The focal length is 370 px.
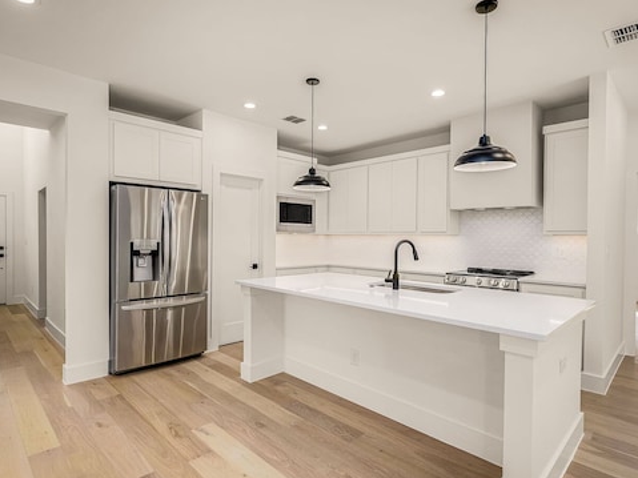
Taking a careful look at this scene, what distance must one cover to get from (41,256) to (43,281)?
1.39 feet

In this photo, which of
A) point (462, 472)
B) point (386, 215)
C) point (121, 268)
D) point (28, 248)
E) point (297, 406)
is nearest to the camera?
point (462, 472)

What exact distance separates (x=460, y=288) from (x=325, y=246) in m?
3.62

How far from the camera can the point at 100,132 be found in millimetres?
3530

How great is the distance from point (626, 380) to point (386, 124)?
12.2 feet

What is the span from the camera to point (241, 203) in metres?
4.72

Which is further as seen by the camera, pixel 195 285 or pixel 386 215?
pixel 386 215

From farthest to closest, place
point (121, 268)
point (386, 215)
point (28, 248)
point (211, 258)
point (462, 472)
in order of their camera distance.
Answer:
point (28, 248)
point (386, 215)
point (211, 258)
point (121, 268)
point (462, 472)

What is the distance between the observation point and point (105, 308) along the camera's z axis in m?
3.60

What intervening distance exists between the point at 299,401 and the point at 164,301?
1.74 metres

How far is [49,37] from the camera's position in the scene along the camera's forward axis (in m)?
2.75

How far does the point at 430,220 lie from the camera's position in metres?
4.90

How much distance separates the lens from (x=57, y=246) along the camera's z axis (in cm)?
432

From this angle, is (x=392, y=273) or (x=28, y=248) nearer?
(x=392, y=273)

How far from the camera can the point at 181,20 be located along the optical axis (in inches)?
99.5

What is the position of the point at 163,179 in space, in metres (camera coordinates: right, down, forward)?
(-1.64, -0.63, 3.93)

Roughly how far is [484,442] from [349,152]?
4989 millimetres

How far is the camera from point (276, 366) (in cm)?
355

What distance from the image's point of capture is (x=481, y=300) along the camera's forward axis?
2455 millimetres

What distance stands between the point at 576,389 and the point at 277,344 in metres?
2.36

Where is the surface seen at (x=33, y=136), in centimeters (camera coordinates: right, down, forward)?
(-457, -164, 600)

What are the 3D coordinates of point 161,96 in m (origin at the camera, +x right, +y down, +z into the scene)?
(-1.63, -1.48, 3.89)

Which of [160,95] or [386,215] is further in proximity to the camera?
[386,215]
